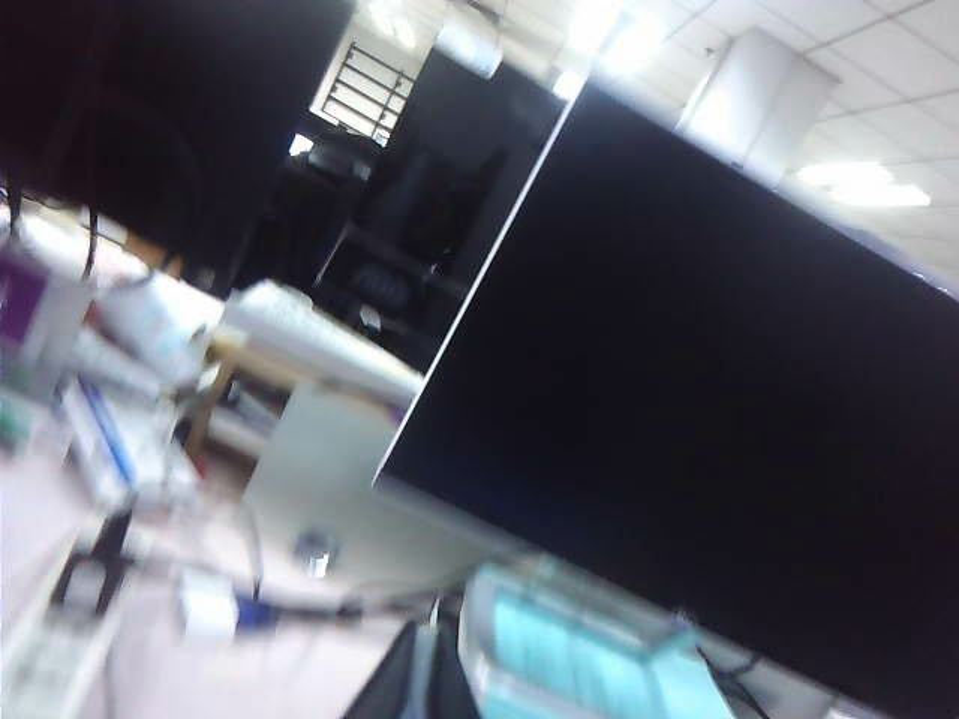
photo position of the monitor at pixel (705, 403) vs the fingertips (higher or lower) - higher
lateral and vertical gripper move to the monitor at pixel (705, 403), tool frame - right 158 mm, down 183 mm
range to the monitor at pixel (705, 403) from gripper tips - 425 mm
